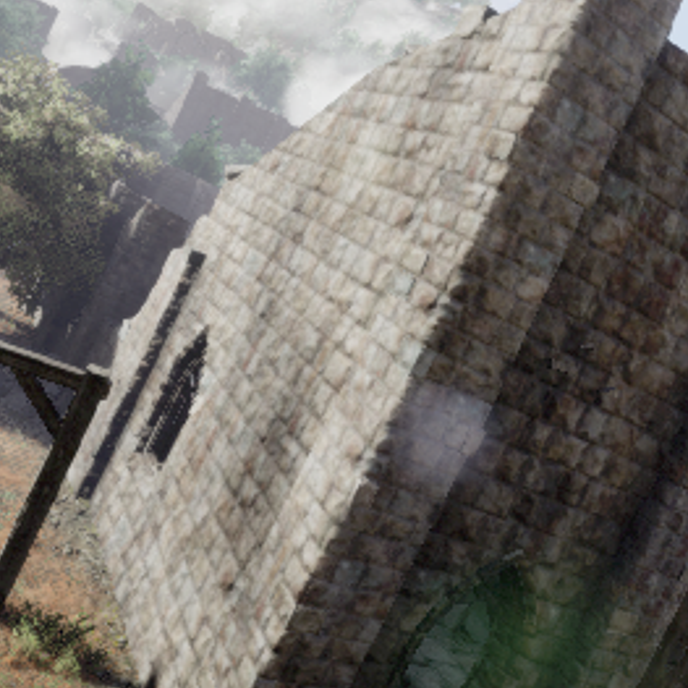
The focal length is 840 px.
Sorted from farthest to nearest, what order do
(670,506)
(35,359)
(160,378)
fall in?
(160,378) → (670,506) → (35,359)

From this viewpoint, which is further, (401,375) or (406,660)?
(406,660)

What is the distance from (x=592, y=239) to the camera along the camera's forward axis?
10556 mm

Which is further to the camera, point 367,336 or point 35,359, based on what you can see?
point 367,336

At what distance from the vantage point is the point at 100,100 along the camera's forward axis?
5092cm

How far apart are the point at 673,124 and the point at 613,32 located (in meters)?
1.85

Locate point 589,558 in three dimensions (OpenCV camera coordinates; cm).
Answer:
(365, 310, 1234)

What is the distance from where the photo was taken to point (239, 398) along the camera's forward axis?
1423 cm

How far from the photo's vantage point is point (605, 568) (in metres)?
12.5

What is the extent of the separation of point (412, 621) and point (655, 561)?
3.81 metres

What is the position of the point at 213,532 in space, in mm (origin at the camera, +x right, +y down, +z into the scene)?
(-1945, 2829, 13282)

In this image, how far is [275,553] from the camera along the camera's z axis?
10843 millimetres

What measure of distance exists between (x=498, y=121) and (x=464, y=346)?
2713 mm

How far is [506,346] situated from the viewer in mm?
10084

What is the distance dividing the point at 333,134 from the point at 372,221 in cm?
301

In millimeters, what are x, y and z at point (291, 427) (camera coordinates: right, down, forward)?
(-704, 1159, 12309)

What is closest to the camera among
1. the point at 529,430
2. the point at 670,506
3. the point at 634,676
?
the point at 529,430

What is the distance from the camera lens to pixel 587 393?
11.3 meters

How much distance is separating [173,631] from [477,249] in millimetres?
7689

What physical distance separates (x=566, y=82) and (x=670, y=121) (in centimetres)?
210

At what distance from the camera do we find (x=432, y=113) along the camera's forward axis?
1173cm

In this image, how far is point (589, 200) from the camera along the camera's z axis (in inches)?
388

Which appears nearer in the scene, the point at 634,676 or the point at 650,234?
the point at 650,234
